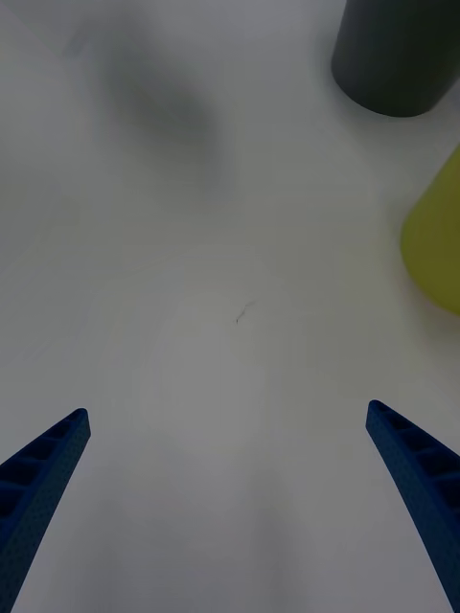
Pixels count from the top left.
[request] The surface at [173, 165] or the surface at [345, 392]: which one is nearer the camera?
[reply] surface at [345, 392]
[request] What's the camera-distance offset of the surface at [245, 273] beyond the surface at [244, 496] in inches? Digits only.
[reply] 3.1
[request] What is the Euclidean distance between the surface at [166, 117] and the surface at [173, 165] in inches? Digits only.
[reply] 2.8
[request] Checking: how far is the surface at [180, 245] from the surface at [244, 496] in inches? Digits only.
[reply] 9.3
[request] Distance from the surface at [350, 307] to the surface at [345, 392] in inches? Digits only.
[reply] 3.4
